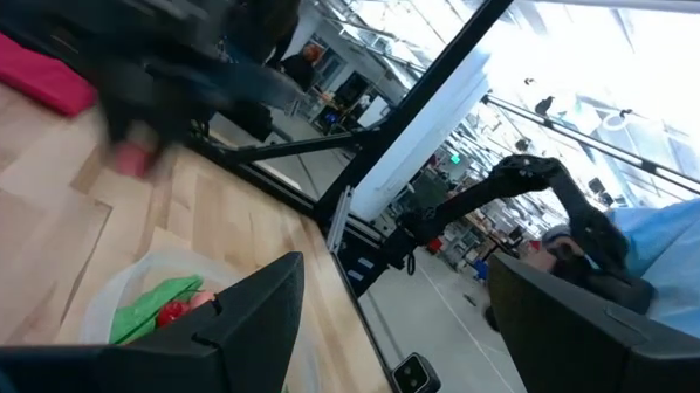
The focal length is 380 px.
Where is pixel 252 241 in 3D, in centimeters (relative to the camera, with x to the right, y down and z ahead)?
(-14.0, 6.5, 55.0)

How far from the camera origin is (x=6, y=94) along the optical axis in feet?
1.458

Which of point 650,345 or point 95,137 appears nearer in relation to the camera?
point 650,345

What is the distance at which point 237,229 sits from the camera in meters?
0.550

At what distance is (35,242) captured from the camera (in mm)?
313

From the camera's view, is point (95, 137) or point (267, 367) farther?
point (95, 137)

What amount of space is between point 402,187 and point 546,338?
4.093m

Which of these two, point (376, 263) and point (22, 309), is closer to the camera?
point (22, 309)

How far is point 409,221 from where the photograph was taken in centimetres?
100.5

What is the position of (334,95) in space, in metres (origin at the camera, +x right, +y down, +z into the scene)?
(-0.184, -1.198, 4.524)

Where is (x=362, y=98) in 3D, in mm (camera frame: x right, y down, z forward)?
(149, -1154, 4500)

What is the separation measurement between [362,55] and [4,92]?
4.453m

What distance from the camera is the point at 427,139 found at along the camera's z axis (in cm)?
394.1

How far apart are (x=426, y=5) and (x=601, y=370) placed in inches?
194.10

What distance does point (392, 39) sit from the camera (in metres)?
4.510

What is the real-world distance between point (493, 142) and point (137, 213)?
14.739 ft

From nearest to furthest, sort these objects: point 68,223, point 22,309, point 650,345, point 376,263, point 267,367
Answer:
point 650,345 → point 267,367 → point 22,309 → point 68,223 → point 376,263

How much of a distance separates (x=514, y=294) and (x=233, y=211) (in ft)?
1.810

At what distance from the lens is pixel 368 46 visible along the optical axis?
179.06 inches

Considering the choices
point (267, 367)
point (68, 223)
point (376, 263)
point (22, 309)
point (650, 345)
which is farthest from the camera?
point (376, 263)

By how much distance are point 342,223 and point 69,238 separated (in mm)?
515

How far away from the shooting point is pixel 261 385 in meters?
0.074

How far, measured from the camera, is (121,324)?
275 millimetres
